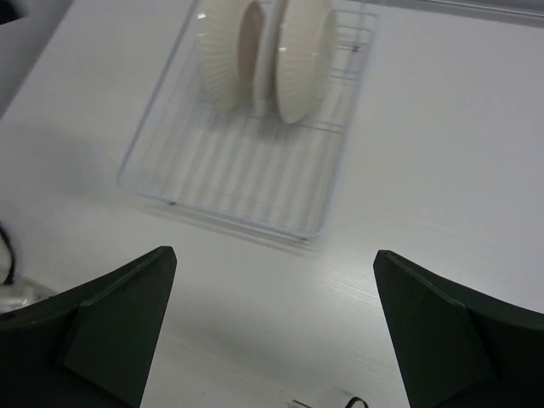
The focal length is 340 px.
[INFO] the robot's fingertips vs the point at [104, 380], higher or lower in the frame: higher
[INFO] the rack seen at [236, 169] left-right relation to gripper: left
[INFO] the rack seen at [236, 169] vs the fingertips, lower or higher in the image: higher
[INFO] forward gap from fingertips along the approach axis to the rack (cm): 35
